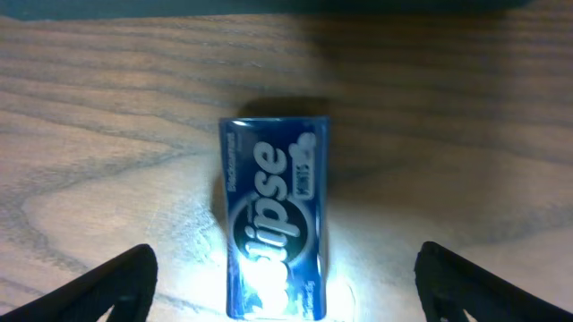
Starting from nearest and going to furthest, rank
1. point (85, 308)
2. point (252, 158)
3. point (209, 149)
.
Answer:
point (85, 308) < point (252, 158) < point (209, 149)

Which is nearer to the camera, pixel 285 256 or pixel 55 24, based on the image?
pixel 285 256

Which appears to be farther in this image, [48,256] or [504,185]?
[48,256]

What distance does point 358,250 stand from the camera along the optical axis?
0.124 metres

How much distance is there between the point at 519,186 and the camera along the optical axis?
0.370 ft

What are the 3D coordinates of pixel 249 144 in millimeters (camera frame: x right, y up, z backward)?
(-12, 5, -100)

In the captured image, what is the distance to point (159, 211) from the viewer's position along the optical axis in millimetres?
133

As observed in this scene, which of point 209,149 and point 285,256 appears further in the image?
point 209,149

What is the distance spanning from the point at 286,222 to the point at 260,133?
0.032 m

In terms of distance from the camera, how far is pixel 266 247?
10.3 cm

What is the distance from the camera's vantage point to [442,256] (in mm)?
83

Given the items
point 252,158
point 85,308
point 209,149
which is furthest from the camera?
point 209,149

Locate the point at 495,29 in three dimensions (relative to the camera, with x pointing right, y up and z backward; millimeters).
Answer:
(79, 49, -107)

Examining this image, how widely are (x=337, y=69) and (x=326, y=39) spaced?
1.2cm

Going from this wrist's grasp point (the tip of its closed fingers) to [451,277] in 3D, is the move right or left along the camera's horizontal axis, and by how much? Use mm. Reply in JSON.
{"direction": "right", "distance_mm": 44}

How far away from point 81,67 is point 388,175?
0.143 m

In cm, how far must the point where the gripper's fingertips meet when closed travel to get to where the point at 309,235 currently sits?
1.4

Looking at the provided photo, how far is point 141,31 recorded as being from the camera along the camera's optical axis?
124 mm

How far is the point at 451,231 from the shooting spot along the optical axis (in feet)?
0.388

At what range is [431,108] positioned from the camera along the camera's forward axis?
0.373 ft

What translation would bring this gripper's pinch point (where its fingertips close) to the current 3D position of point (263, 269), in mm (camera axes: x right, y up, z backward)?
(-7, -5, -10)

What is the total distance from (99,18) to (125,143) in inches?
2.18

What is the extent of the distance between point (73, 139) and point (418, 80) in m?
0.154

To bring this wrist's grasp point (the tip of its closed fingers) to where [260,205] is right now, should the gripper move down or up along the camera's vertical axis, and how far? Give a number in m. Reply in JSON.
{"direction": "up", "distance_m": 0.019}

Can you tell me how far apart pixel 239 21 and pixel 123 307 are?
4.29 inches

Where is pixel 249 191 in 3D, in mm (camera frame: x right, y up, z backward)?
(-12, -11, -101)

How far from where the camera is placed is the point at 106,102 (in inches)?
5.13
